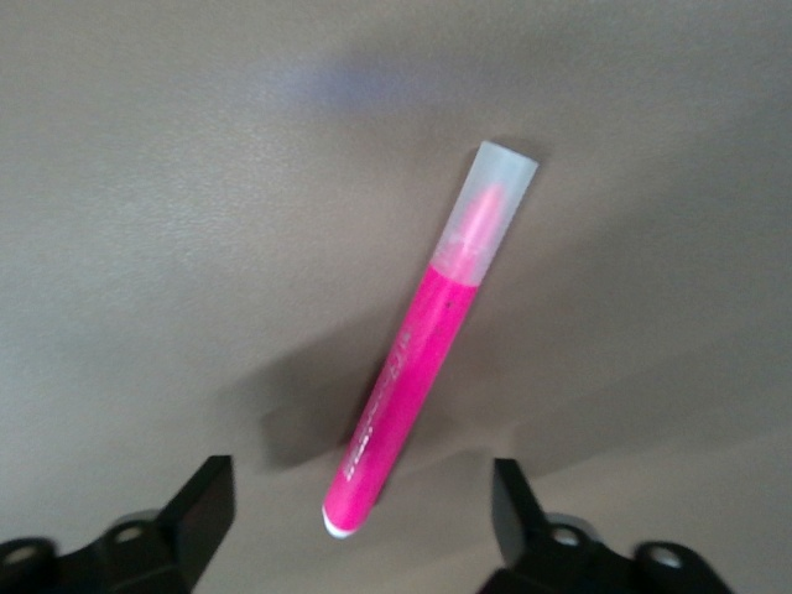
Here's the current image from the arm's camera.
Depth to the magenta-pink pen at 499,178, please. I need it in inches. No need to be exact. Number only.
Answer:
5
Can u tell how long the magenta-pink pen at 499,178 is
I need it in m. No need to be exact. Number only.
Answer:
0.13
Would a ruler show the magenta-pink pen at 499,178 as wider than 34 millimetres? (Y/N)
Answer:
N
